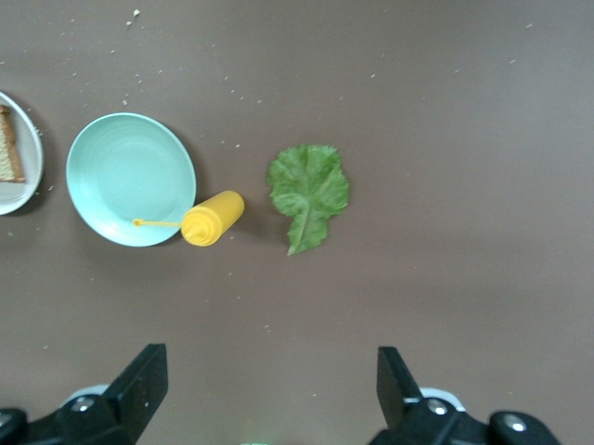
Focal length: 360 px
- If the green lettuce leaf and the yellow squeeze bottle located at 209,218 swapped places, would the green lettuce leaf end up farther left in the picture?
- yes
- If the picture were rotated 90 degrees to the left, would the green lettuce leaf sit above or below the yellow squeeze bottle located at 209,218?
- above
